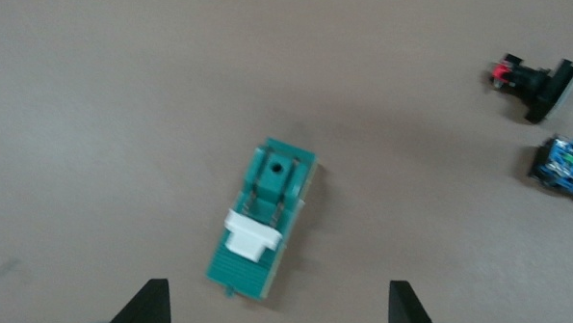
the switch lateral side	Left.
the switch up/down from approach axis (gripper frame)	9 mm up.
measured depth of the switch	277 mm.
